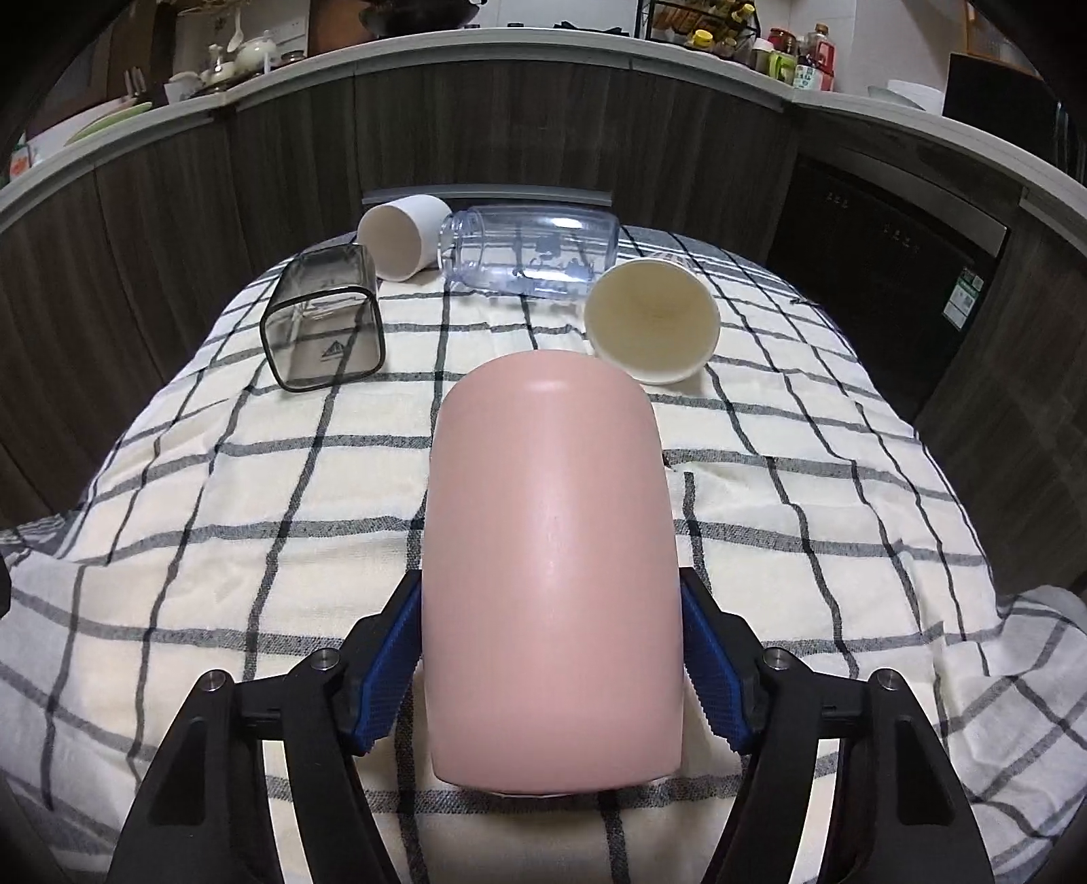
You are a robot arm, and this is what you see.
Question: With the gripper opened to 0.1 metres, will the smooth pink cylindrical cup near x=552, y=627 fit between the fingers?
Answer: Yes.

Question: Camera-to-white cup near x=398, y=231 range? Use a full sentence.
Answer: The distance between the lens and the white cup near x=398, y=231 is 0.272 metres.

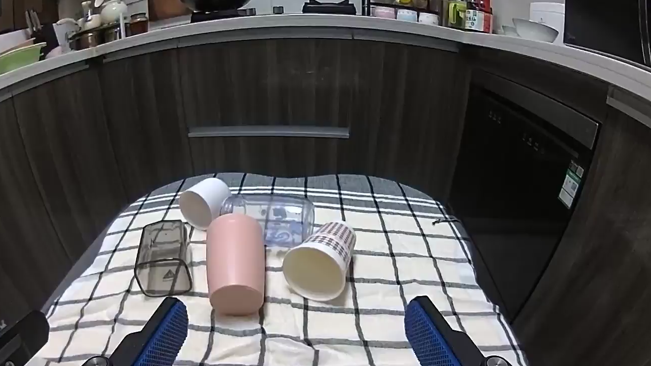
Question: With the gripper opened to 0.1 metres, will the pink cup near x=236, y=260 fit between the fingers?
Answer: Yes.

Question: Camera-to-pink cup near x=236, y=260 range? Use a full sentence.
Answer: The distance between the lens and the pink cup near x=236, y=260 is 0.328 metres.

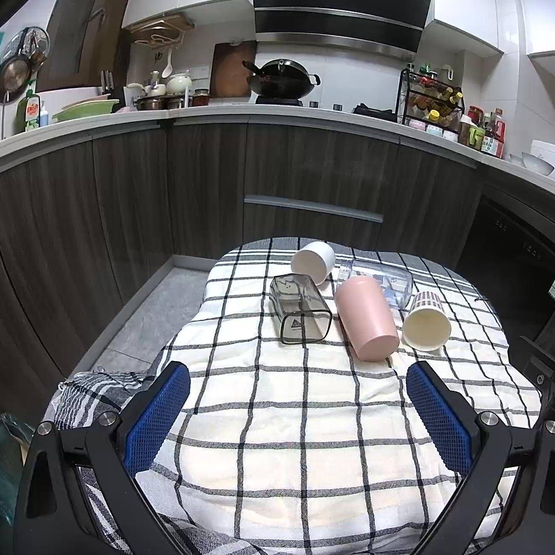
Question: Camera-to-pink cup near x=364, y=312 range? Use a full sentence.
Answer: The distance between the lens and the pink cup near x=364, y=312 is 0.335 metres.

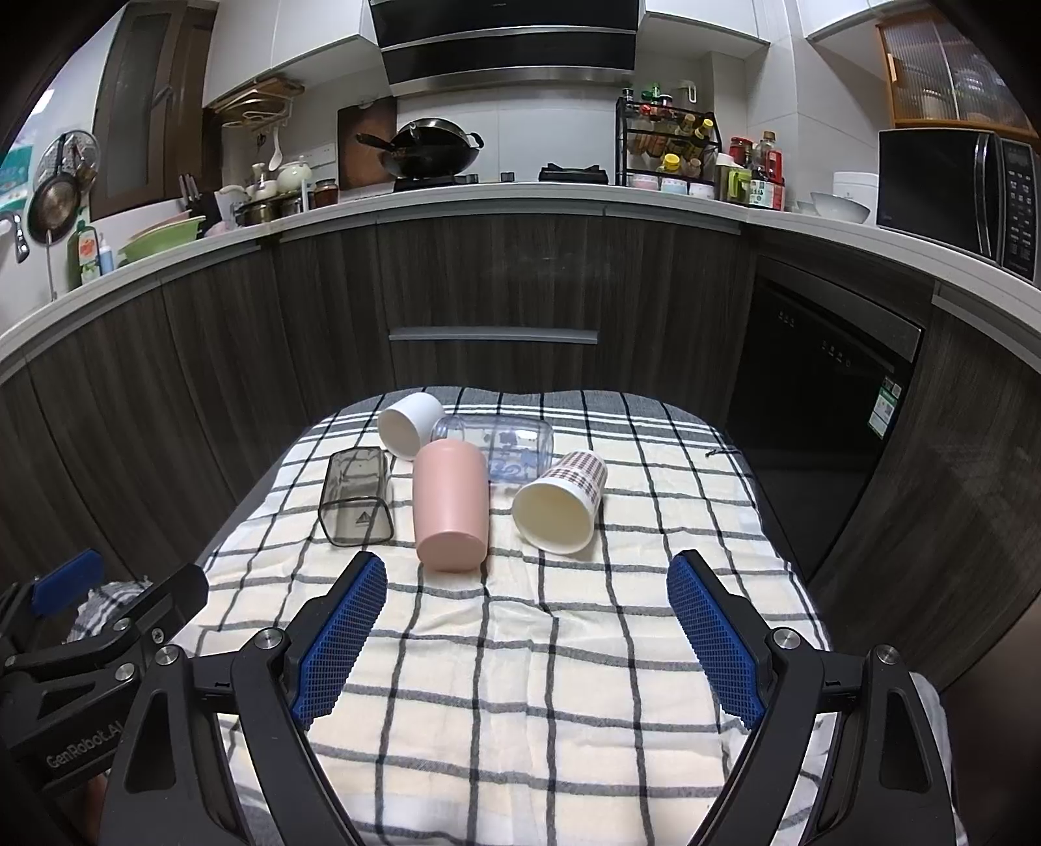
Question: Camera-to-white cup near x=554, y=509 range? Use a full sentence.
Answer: The distance between the lens and the white cup near x=554, y=509 is 0.333 metres.

